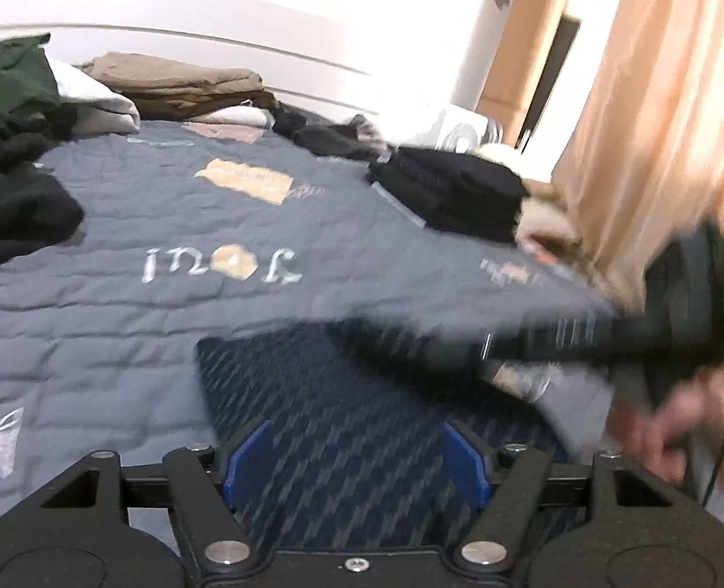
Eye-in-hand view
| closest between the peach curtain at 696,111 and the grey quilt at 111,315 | The grey quilt. |
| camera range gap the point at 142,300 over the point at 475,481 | 29 centimetres. |
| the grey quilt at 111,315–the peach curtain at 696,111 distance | 172 centimetres. |
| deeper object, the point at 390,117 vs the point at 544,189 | The point at 390,117. |
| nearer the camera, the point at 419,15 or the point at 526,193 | The point at 526,193. |
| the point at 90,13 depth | 111 centimetres. |
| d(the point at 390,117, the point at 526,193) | 114 centimetres. |
